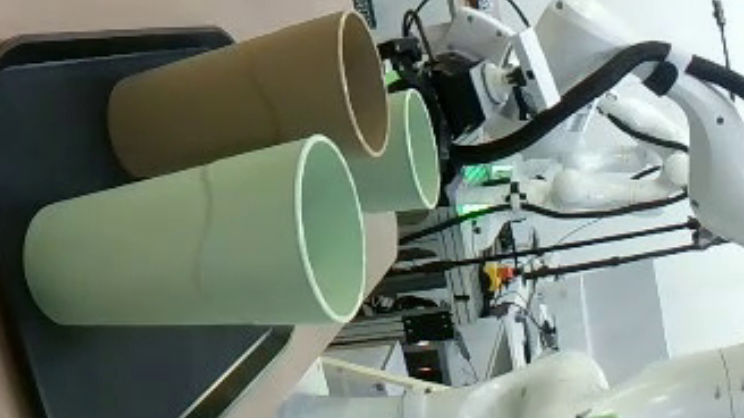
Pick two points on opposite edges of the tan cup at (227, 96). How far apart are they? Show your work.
True size ≈ 16.4 cm
Endpoints: (110, 107), (381, 82)
Size in the image = √((381 - 110)² + (107 - 82)²) = 272 px
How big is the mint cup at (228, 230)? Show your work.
True size ≈ 17.0 cm
Endpoints: (28, 230), (364, 230)
Size in the image = 364 - 28 = 336 px
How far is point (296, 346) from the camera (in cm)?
69.9
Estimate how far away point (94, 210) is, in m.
0.380
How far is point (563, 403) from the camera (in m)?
0.854
